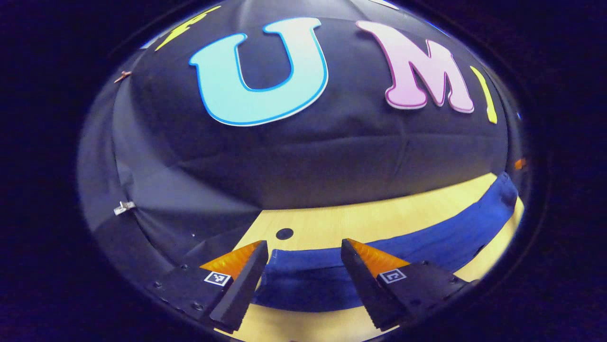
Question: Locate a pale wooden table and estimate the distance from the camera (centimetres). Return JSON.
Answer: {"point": [360, 221], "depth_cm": 39}

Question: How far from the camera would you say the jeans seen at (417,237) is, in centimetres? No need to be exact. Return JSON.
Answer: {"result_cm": 26}

